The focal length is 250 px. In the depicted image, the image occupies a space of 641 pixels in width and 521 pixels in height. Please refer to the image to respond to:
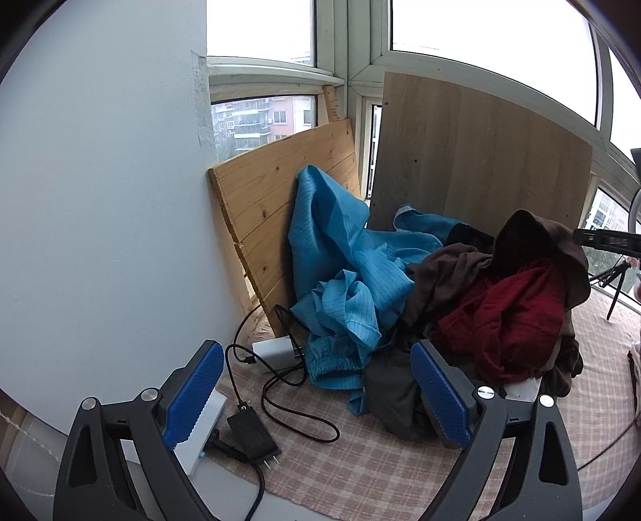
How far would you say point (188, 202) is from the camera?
0.200m

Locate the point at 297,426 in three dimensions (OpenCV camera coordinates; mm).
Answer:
(-26, 199, 267)

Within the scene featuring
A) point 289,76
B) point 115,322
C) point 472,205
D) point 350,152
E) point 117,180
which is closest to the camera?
point 117,180

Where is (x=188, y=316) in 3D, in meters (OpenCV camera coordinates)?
(-0.139, 0.048, 0.233)

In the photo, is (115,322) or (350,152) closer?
(115,322)

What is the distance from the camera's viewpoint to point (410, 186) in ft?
1.616

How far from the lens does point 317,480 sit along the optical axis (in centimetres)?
21.0

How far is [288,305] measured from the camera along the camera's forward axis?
37.1 centimetres

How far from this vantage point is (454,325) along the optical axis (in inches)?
11.37

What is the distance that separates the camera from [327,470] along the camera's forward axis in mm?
220

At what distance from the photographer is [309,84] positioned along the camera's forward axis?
0.358m

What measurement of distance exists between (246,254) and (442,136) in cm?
45.6

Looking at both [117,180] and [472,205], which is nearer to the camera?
[117,180]

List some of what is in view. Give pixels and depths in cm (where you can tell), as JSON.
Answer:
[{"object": "brown garment", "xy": [533, 249]}, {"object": "checked cloth", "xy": [341, 473], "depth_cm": 21.6}, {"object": "black plug", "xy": [252, 437], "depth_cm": 22.1}, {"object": "blue garment", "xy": [345, 273], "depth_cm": 27.7}, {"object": "white wall", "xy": [100, 200]}, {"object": "white adapter", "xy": [277, 349], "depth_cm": 30.8}]

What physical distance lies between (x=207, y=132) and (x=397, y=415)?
0.379 m

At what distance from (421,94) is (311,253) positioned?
1.384 feet

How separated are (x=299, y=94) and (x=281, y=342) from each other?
42.4 cm

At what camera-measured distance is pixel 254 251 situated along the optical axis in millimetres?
291
